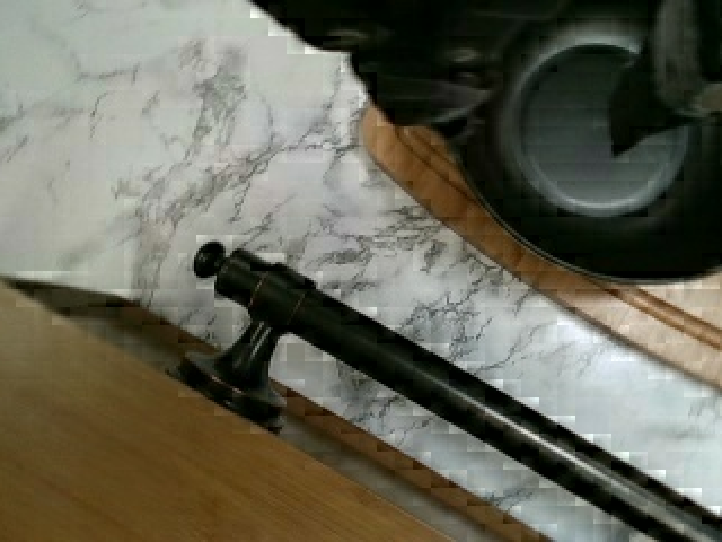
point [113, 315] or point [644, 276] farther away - Point [113, 315]
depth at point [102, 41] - 39.7 cm
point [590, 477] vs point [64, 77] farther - Point [64, 77]
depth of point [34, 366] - 24.8 cm
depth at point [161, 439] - 24.2 cm
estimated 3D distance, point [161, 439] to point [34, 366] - 5.0 cm
